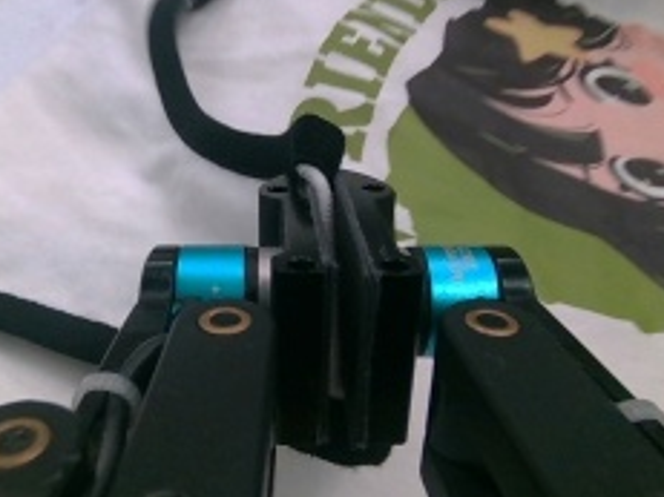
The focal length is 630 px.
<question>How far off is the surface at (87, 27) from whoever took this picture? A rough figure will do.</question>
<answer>Roughly 8 inches from the viewpoint.</answer>
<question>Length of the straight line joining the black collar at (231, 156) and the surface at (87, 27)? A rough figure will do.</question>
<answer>Somewhere around 3 inches.</answer>
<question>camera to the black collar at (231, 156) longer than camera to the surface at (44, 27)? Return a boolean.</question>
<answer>false</answer>
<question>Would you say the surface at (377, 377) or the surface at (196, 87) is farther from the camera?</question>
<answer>It would be the surface at (196, 87).</answer>
